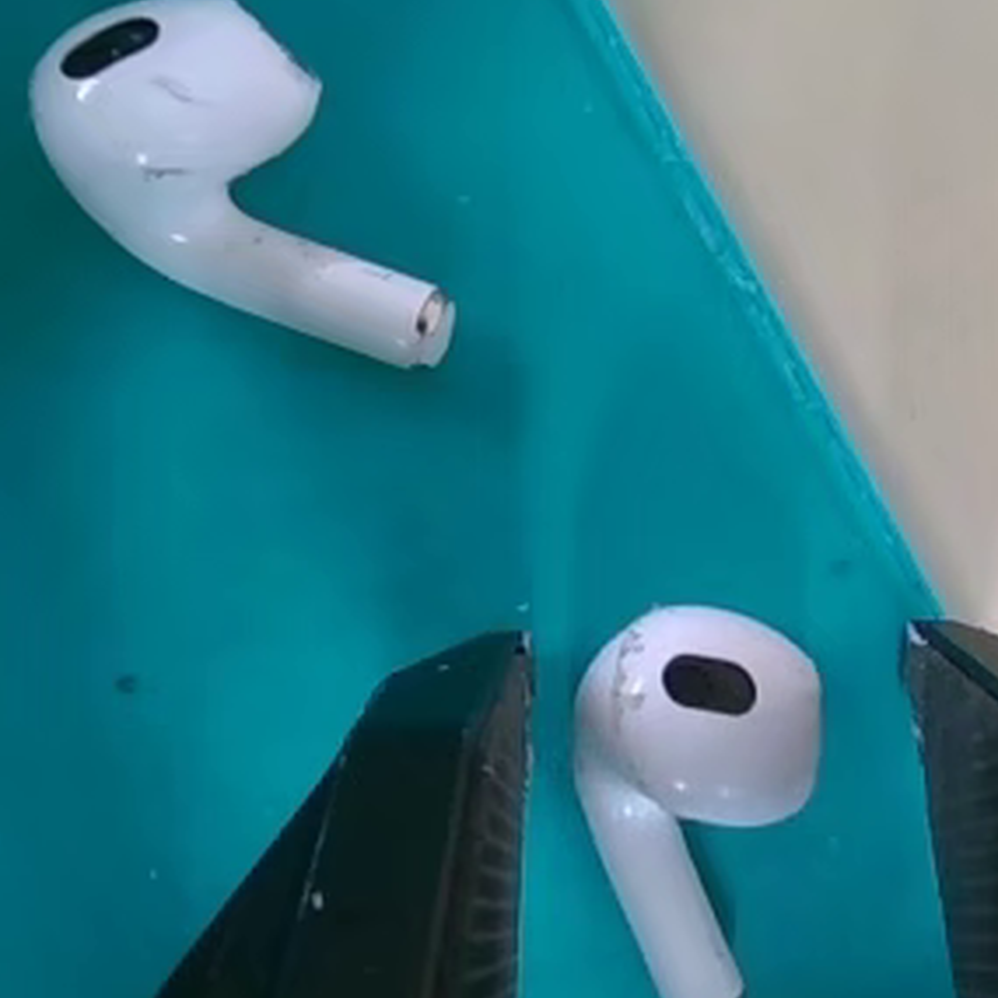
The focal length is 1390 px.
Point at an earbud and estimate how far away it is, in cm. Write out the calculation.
Pixel: (169, 96)
Edges: (81, 25), (418, 361)
Apparent size = √((418 − 81)² + (361 − 25)²) = 476 px
True size ≈ 3.1 cm
Distance = focal length × true size / apparent size = 1390 × 3.1 / 476 = 9.1 cm
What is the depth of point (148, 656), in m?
0.106
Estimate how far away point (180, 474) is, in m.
0.106
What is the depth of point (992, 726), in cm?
8.0
